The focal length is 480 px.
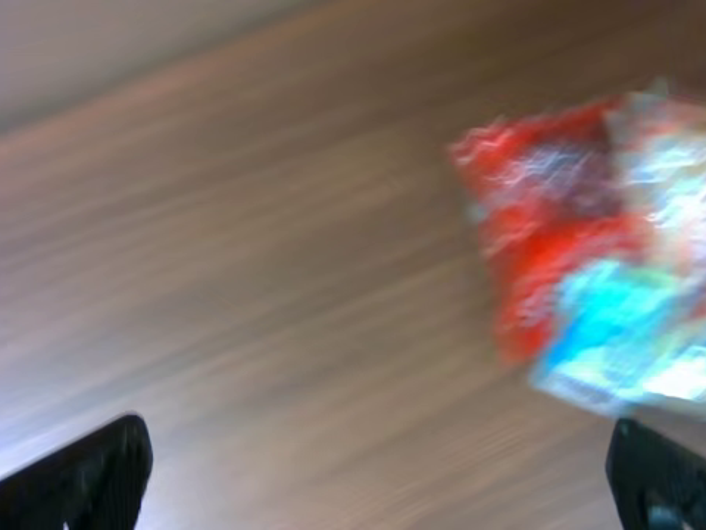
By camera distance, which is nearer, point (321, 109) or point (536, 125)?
point (536, 125)

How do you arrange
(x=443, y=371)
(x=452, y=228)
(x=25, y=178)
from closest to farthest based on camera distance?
(x=443, y=371), (x=452, y=228), (x=25, y=178)

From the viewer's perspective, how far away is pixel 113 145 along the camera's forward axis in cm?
37.8

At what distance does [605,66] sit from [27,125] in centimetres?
46.6

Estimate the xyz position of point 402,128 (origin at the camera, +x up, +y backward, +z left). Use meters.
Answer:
(0.105, -0.367, -0.038)

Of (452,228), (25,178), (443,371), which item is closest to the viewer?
(443,371)

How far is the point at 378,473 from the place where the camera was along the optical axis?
29.3 centimetres

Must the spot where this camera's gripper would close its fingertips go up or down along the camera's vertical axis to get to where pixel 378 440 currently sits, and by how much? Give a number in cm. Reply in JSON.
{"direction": "down", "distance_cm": 7.6}

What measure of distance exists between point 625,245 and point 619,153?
74 mm

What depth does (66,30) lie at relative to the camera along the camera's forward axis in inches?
14.11

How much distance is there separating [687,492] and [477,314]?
0.25m

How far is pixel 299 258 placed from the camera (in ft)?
1.11

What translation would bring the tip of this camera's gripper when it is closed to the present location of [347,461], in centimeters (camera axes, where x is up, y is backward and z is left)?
(-8.7, -20.1, 0.8)

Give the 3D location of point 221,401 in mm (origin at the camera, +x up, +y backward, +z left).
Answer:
(-88, -313, 85)

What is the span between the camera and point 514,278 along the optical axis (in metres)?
0.30

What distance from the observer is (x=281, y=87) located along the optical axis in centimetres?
38.5

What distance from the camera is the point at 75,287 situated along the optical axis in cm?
34.4

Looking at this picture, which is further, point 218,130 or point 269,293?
point 218,130

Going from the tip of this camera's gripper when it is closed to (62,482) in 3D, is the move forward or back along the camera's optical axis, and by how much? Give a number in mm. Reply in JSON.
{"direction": "back", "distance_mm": 23}

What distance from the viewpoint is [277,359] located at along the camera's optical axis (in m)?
0.32

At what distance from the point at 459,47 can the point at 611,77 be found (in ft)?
0.41

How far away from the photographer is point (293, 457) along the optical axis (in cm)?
29.9

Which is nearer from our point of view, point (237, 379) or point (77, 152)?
point (237, 379)

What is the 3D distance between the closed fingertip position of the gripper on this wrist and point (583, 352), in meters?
0.21

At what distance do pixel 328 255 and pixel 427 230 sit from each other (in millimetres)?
72

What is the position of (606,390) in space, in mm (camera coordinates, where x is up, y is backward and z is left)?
(-72, -264, -145)

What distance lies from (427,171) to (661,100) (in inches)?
7.23
